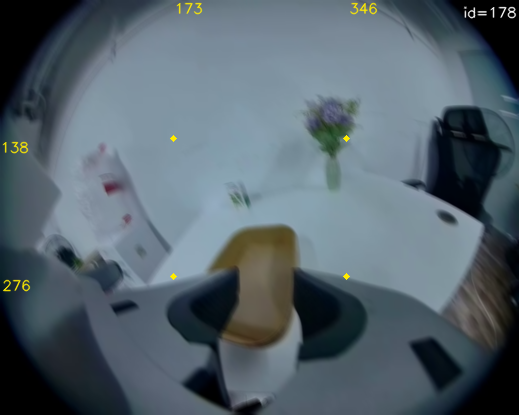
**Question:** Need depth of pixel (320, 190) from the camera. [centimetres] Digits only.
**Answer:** 47.5

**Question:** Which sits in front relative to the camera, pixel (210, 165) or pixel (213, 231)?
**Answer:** pixel (213, 231)

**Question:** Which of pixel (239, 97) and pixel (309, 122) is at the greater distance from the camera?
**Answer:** pixel (239, 97)

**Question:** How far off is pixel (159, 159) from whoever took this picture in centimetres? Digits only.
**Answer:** 49.3

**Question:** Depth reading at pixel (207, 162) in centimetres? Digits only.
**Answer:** 52.1

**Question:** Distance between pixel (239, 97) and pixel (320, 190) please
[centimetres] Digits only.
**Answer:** 52.9

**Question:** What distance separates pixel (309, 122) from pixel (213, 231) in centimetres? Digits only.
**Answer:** 47.7

